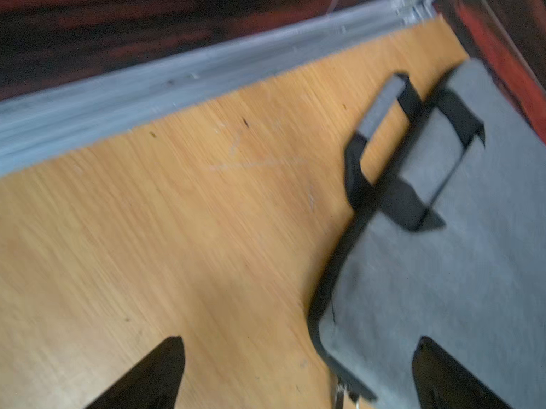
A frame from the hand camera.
Measured in the wrist cam image, the black handle strap seen at (399,89)'s vertical distance from the end effector's aim line is three inches up.
For the fingertips to be even with the grey laptop bag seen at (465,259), the arm must advance four inches.
Measured against the claw, the black handle strap seen at (399,89) lies right.
To bring the tool in line with the grey laptop bag, nudge it right.
